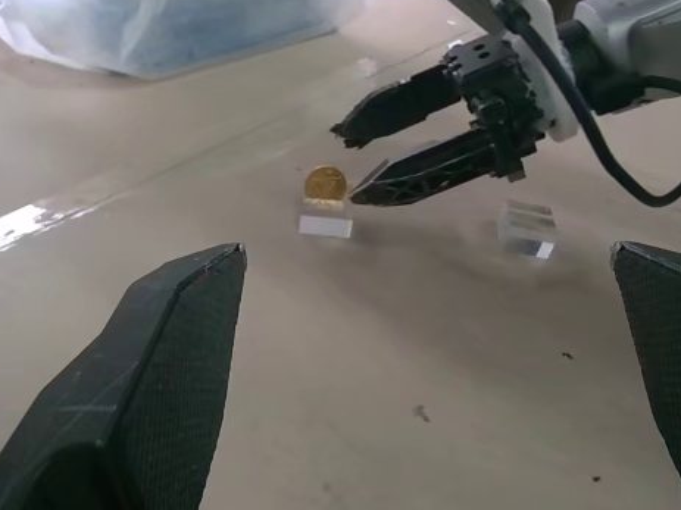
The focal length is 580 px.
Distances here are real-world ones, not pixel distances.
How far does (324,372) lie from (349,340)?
22mm

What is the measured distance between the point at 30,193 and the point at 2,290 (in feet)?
0.240

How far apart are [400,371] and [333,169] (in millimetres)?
119

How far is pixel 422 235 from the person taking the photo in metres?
0.324

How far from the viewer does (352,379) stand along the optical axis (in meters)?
0.240

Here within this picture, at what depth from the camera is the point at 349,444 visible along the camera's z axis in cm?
21.6

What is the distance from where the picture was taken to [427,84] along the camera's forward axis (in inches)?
12.09

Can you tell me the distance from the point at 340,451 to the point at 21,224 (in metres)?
0.188

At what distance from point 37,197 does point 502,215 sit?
250mm

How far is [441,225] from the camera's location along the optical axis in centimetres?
33.4

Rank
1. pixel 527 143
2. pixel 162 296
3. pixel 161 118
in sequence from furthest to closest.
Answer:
pixel 161 118 → pixel 527 143 → pixel 162 296

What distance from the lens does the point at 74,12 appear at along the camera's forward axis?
375mm

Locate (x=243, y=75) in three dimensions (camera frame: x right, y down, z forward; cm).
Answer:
(-7.7, -14.3, 46.0)

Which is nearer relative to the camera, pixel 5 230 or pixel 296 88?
pixel 5 230

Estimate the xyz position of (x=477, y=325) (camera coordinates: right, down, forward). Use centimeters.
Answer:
(6.5, 3.4, 27.6)

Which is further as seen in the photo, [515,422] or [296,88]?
[296,88]

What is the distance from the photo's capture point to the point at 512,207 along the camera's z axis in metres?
0.331

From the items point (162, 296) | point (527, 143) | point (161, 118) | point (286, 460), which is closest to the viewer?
point (162, 296)

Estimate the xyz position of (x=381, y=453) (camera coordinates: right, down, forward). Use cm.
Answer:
(1.5, 7.3, 21.5)

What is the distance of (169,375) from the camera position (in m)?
0.070

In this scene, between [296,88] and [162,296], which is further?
[296,88]

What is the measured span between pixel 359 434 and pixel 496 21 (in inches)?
7.26

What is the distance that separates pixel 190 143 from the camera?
1.205 feet
